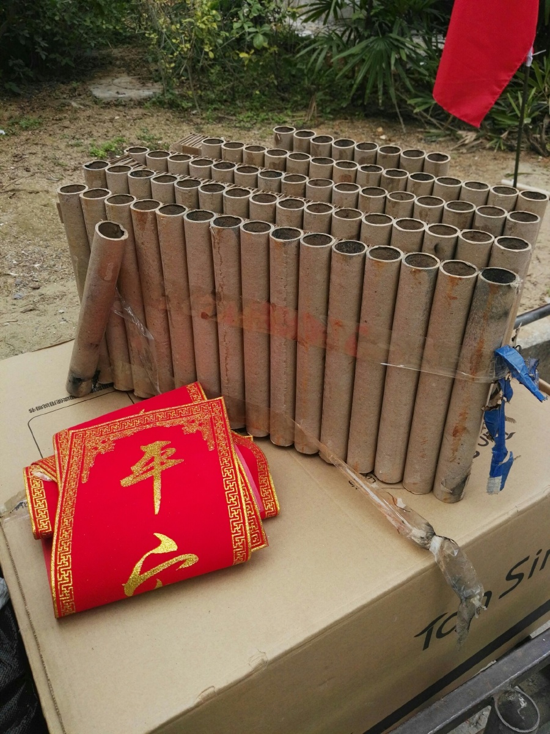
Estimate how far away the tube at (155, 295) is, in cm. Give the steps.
Endpoints: (144, 199), (160, 392)
Real size: about 26.0 cm
Size in pixels = sqrt((160 - 144)^2 + (392 - 199)^2) = 194 px
Focal length: about 590 px
Distance from the camera = focal length * real size / size in pixels = 590 * 26.0 / 194 = 79.1 cm
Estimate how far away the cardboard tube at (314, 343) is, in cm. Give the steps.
Endpoints: (316, 233), (301, 453)
Real size: about 26.3 cm
Size in pixels = sqrt((316 - 301)^2 + (453 - 233)^2) = 221 px
Distance from the camera = focal length * real size / size in pixels = 590 * 26.3 / 221 = 70.2 cm
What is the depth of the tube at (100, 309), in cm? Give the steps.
Endpoints: (113, 222), (78, 397)
Real size: about 23.4 cm
Size in pixels = sqrt((113 - 78)^2 + (397 - 222)^2) = 178 px
Distance from the camera = focal length * real size / size in pixels = 590 * 23.4 / 178 = 77.6 cm
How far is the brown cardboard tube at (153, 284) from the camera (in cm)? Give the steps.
Endpoints: (144, 199), (160, 391)
Real size: about 26.0 cm
Size in pixels = sqrt((160 - 144)^2 + (391 - 199)^2) = 193 px
Distance from the camera = focal length * real size / size in pixels = 590 * 26.0 / 193 = 79.5 cm
